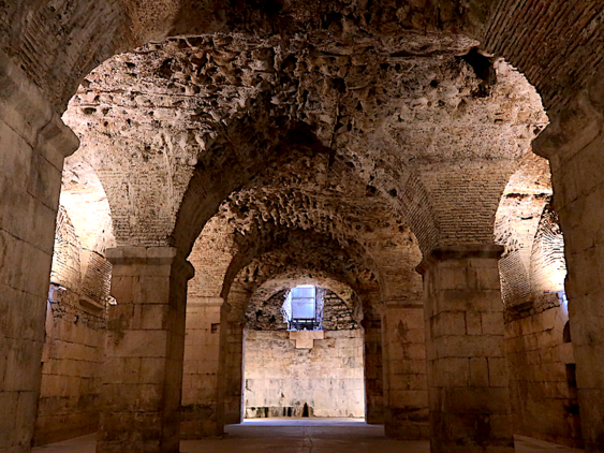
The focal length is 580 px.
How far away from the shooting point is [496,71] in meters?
5.87

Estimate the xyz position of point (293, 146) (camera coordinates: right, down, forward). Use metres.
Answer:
(-0.12, -1.08, 7.82)

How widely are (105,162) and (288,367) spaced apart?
13.7m

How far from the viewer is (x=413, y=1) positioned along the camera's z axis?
474cm

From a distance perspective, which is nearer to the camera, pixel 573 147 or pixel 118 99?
pixel 573 147

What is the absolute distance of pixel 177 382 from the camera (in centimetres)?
737

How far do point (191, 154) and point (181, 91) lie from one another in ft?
3.36

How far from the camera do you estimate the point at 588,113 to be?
3.27 meters

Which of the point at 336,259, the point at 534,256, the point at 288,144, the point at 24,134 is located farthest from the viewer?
the point at 336,259

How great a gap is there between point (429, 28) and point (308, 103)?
2116 mm

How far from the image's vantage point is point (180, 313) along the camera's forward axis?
25.0 ft

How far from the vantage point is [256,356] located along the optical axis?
19632 millimetres

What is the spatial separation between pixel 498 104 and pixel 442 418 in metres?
3.66

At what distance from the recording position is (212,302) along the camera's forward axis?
1151 cm

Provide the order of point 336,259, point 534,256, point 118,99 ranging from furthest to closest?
1. point 336,259
2. point 534,256
3. point 118,99

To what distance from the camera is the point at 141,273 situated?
7.08 metres

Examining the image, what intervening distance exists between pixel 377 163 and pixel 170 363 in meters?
3.66

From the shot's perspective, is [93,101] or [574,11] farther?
[93,101]

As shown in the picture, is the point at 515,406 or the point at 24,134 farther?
the point at 515,406

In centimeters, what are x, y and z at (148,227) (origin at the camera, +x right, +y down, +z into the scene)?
(-190, 1, 720)

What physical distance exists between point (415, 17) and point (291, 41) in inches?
46.0

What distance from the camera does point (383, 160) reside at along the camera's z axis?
761 cm

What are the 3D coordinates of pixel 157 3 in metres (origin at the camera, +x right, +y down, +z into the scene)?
(-1.07, -1.64, 4.29)
